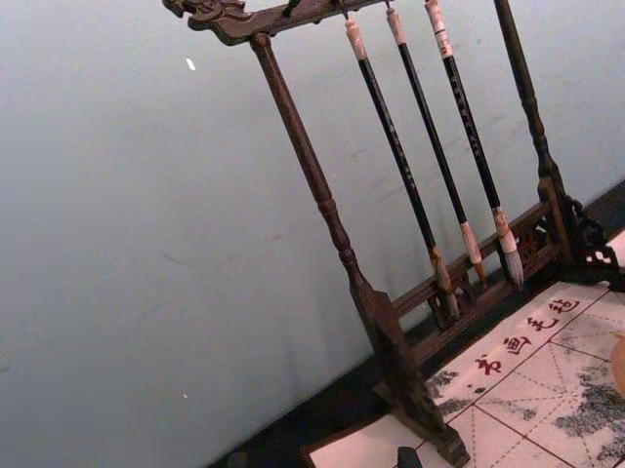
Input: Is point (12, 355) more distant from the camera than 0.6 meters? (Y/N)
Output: N
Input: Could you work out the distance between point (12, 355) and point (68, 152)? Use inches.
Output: 7.1 inches
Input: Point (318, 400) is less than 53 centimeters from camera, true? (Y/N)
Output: Y
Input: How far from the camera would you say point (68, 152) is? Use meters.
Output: 0.314 meters
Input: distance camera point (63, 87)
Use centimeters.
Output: 30.4 centimeters
